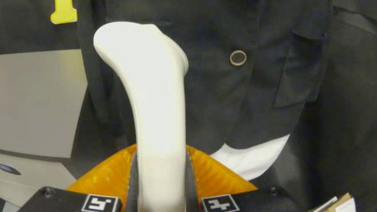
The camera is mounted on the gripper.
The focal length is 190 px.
Input: how far between the white garment steamer at (x=154, y=115) and the grey cabinet at (x=11, y=104)
Output: 261 mm.
Input: What's the distance from my viewpoint to point (x=156, y=185)?
Output: 111 mm.
Input: Say whether the white garment steamer at (x=154, y=115) sits closer to the lens than the black jacket at (x=208, y=2) does. Yes or no?
Output: Yes.
Input: Kindly provide the distance between the black jacket at (x=208, y=2) and point (x=156, y=185).
Output: 212 mm.
Input: How far back from the lens is the grey cabinet at (x=11, y=104)?
Output: 203 mm.
